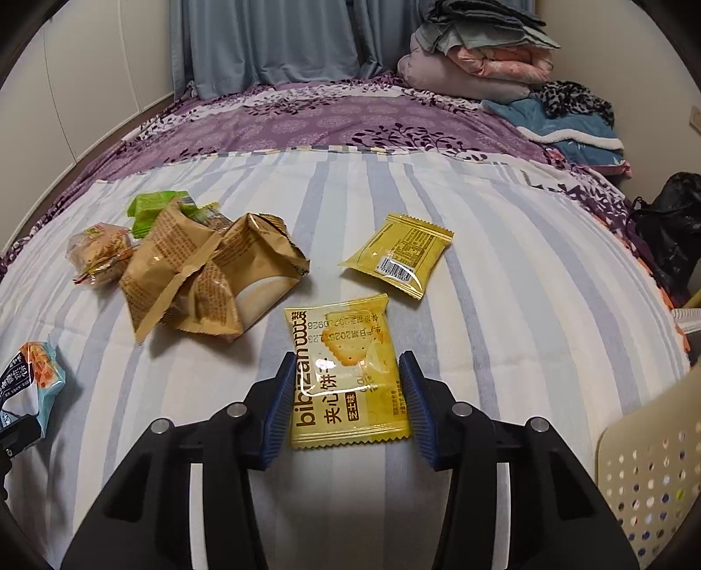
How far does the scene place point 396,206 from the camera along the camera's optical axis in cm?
23.2

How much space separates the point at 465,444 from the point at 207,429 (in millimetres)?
74

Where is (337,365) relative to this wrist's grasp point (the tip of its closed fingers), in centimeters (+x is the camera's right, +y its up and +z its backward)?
(-0.7, 0.2, 1.0)

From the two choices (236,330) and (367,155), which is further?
(367,155)

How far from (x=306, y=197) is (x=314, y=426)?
0.674ft

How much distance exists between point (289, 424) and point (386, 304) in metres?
0.081

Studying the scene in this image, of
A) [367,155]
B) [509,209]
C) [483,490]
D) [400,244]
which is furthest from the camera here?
[367,155]

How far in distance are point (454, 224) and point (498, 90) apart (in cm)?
104.7

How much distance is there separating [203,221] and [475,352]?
203 millimetres

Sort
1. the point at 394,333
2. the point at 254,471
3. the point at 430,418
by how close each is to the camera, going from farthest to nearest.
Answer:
the point at 394,333
the point at 254,471
the point at 430,418

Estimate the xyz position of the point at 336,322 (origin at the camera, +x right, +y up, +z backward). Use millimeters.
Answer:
(-7, -17, -137)

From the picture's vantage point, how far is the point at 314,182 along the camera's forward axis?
27.4cm

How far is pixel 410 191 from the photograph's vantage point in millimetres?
259

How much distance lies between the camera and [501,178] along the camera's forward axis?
43.1 centimetres

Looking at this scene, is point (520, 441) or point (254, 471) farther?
point (254, 471)

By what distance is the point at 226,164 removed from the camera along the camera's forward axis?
0.451 metres

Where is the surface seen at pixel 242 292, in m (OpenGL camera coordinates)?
(-0.060, -0.002, -0.142)

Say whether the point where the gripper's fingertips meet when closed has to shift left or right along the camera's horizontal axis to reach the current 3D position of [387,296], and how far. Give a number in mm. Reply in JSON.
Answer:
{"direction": "right", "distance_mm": 20}

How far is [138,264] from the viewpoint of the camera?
0.115 metres

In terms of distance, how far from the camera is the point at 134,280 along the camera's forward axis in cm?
11.2

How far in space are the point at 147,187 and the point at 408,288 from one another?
0.574 metres

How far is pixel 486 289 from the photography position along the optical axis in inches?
6.36

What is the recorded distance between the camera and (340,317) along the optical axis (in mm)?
139

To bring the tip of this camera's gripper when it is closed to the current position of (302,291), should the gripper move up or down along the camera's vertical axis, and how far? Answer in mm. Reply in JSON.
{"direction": "up", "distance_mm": 35}

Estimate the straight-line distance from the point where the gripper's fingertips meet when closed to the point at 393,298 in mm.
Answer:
49

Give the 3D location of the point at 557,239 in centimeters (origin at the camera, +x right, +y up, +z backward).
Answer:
(20.4, 4.8, -20.5)

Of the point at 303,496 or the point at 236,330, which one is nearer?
the point at 303,496
